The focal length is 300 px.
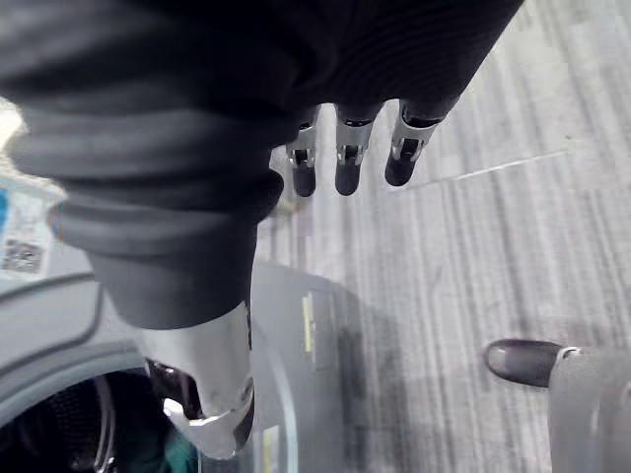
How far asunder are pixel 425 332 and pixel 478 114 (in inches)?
17.57

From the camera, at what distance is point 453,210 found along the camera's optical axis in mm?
585

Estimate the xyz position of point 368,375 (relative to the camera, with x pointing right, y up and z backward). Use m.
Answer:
(0.119, -0.256, -0.592)

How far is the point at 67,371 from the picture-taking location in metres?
0.22

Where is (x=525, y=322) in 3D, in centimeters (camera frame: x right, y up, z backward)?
(35.9, -12.5, -49.1)

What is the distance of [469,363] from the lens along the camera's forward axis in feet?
1.69

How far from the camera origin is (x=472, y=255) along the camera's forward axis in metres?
0.55

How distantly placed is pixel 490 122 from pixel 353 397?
23.95 inches

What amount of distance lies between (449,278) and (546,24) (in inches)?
21.25

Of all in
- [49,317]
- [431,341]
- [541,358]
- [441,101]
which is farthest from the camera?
[431,341]

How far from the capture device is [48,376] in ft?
0.69

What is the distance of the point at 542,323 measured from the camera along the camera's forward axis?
48.0 cm

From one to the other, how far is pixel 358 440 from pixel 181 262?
2.156 ft

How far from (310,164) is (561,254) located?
539 millimetres

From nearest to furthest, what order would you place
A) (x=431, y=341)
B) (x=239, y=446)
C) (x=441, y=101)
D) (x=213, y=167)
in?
(x=213, y=167), (x=239, y=446), (x=441, y=101), (x=431, y=341)

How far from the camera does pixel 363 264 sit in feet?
2.13

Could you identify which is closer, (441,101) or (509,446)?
(441,101)

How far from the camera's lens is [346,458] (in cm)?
55.5

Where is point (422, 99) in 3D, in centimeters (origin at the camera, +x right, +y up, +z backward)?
(3.2, 4.2, -8.4)

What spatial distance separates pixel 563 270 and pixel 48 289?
0.66 m

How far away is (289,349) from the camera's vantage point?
45.6 centimetres

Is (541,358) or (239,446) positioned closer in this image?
(239,446)

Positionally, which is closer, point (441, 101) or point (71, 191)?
point (71, 191)
